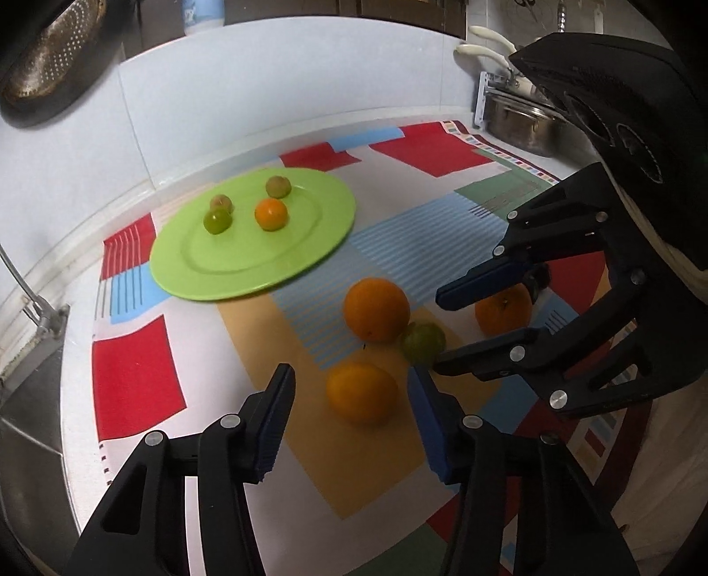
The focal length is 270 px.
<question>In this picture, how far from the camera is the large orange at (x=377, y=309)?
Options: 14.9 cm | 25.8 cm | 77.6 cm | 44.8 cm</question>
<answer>14.9 cm</answer>
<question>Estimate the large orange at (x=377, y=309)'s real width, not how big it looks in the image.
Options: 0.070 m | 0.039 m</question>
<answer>0.039 m</answer>
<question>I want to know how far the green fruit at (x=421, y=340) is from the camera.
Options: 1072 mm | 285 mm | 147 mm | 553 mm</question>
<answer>147 mm</answer>
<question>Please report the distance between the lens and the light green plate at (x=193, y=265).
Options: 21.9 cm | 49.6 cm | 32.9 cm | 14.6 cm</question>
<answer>21.9 cm</answer>
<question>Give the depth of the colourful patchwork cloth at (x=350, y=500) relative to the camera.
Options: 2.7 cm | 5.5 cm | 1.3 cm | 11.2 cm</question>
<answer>11.2 cm</answer>
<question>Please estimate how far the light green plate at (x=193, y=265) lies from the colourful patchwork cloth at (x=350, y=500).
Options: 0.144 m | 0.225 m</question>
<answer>0.225 m</answer>
